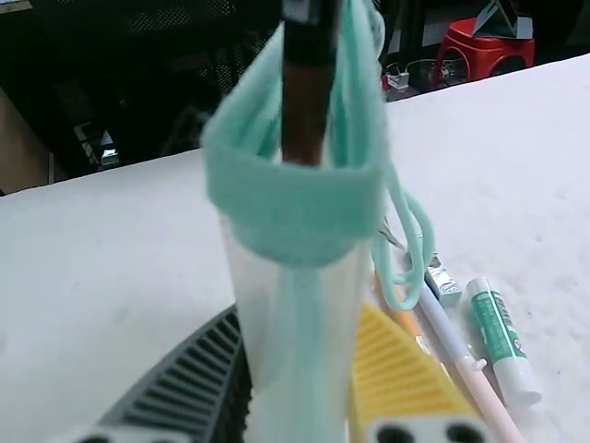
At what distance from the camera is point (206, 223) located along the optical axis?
1.236 ft

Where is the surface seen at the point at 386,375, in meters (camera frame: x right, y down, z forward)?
(0.021, 0.035, 0.097)

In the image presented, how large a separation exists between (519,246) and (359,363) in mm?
273

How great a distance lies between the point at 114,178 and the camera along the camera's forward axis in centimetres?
44.3

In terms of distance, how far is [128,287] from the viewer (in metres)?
0.325

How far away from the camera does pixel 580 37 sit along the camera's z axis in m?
1.440

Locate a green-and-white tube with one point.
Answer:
[498,337]

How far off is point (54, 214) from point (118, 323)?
16.8 centimetres

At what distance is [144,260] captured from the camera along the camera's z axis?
0.347 metres

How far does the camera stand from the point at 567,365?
0.817ft

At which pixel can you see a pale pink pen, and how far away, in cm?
(470,378), 24.5 cm

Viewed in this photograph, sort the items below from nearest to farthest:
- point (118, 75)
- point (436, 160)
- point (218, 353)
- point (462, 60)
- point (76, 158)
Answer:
point (218, 353) < point (436, 160) < point (118, 75) < point (76, 158) < point (462, 60)

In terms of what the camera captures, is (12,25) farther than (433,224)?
Yes

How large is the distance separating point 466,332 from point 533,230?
12.3 cm

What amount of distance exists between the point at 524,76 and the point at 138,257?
1.727 ft

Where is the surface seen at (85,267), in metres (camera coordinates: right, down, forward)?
(-0.174, 0.037, 0.347)

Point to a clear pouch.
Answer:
(295,305)

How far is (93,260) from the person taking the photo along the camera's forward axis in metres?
0.352

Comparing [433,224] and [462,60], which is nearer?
[433,224]

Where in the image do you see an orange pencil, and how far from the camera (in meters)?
(401, 315), 0.274 meters

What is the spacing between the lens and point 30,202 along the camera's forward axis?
42.3cm
